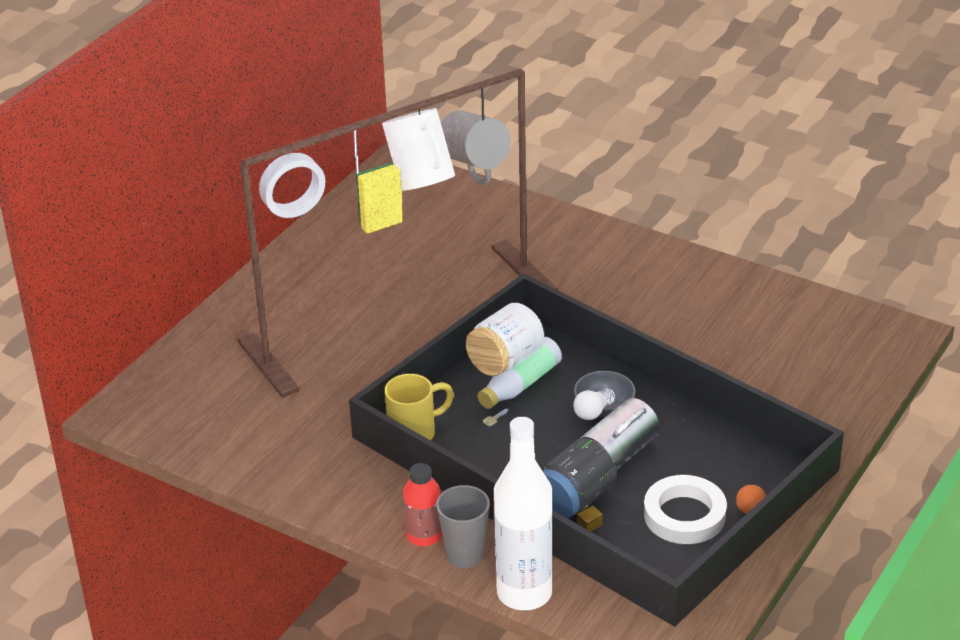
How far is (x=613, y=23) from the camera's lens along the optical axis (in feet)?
18.594

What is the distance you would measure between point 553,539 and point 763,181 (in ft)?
8.033

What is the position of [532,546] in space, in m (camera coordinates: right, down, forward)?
(0.069, 0.299, 2.615)

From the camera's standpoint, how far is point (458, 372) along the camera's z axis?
121.31 inches

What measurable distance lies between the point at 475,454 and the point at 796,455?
472mm

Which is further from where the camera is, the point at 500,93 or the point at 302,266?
the point at 500,93

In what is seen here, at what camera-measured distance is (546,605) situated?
8.836 ft

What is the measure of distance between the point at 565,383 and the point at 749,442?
0.996 ft

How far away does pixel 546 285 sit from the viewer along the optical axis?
3.132m

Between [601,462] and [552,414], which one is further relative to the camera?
[552,414]

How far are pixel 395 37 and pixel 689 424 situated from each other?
2.886m

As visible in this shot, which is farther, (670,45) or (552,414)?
(670,45)

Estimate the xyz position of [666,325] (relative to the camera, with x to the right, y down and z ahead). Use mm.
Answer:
(298, 9, 3165)

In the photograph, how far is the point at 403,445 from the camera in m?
2.887

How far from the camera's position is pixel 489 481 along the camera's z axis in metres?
2.783

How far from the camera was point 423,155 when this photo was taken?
118.09 inches

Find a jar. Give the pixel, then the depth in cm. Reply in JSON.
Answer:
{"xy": [505, 339], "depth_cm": 295.0}

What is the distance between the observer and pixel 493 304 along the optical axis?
10.200ft
